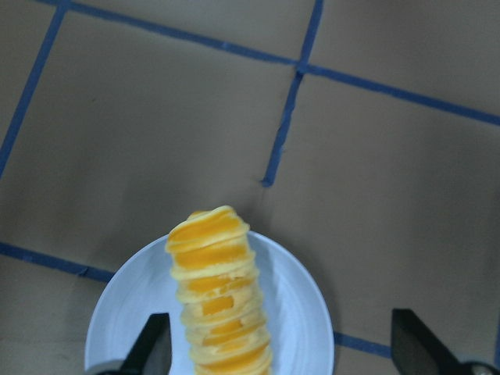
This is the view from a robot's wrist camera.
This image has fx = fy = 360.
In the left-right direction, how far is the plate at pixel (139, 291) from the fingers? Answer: left 11 cm
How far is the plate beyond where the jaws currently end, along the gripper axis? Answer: roughly 15 cm
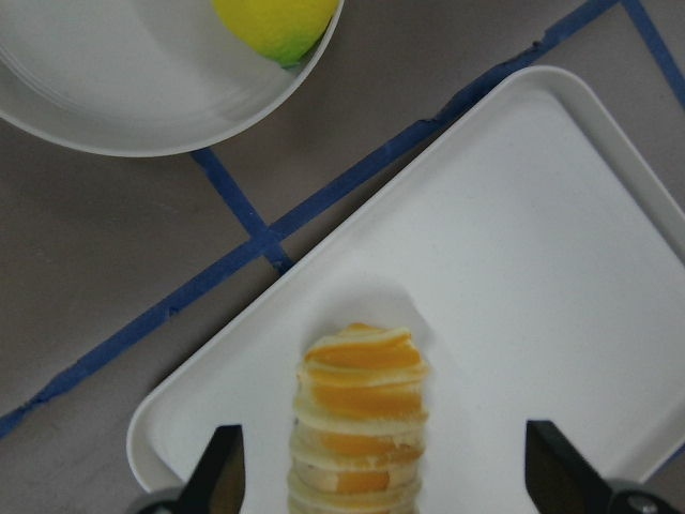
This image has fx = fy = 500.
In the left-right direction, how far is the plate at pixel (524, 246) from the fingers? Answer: right 9 cm
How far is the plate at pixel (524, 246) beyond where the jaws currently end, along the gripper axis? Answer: roughly 12 cm
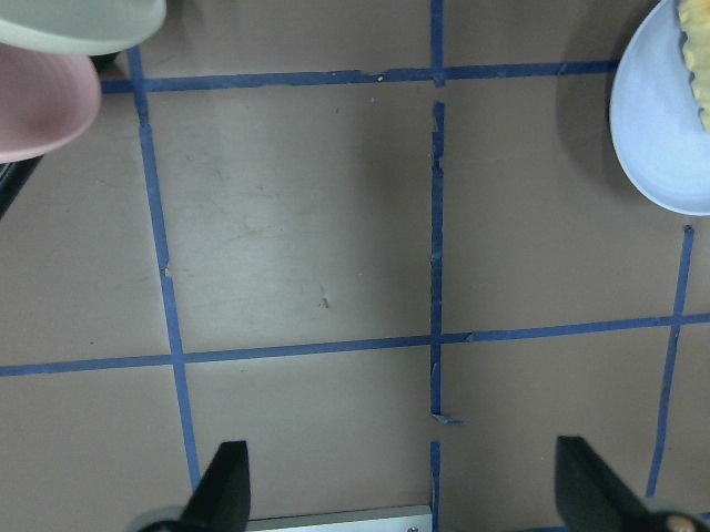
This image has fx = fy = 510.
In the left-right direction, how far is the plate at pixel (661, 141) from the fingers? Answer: right 25 cm
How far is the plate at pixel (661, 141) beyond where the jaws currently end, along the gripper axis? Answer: roughly 31 cm
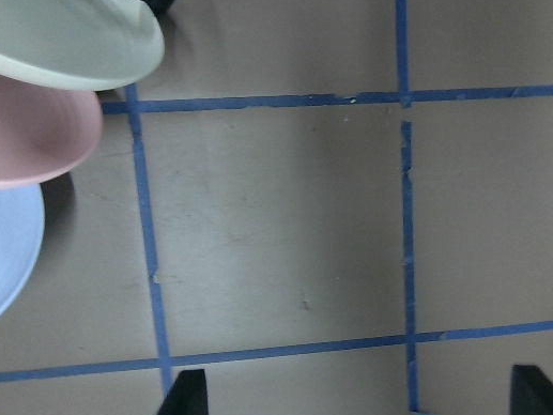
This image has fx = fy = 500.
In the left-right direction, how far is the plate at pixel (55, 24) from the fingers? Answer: left 19 cm
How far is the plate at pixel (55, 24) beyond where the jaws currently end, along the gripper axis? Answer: roughly 19 cm
